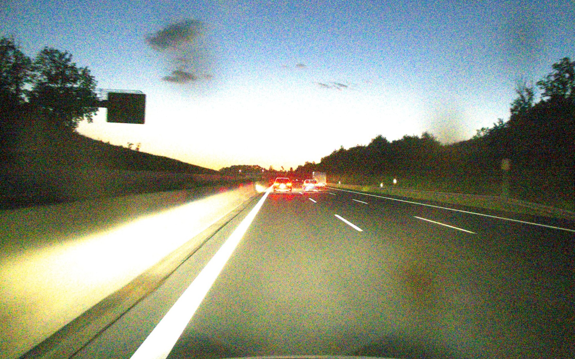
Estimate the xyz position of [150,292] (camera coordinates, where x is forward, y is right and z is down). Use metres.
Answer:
(6.67, -1.96, 1.52)

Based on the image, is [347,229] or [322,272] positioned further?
[347,229]

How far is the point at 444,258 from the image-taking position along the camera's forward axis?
9629 mm

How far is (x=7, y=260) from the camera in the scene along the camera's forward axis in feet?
14.0

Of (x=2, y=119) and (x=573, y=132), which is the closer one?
(x=573, y=132)

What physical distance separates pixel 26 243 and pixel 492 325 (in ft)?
15.8

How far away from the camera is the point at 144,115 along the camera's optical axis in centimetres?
4804

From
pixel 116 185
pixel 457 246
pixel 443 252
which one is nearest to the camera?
pixel 443 252

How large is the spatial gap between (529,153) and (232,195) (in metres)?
30.3

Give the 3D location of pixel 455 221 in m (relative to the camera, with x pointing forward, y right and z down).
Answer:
(18.57, 6.27, 1.65)

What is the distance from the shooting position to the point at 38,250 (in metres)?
4.80

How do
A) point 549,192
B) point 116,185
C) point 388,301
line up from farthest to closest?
point 549,192 > point 116,185 > point 388,301

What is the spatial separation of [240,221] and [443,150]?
6052 centimetres

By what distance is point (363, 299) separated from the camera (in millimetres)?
6332

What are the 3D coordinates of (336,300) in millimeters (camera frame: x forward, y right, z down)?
(6285, 574, 1540)

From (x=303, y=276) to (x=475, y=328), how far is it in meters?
3.22

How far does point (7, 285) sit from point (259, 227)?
1111 cm

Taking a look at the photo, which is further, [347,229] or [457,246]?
[347,229]

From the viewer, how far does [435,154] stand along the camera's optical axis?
73505 mm

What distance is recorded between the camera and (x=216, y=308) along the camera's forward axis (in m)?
5.76

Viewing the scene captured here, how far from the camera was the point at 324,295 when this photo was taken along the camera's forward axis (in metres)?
6.45

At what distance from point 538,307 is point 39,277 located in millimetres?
5749

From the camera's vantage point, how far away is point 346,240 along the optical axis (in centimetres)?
1235
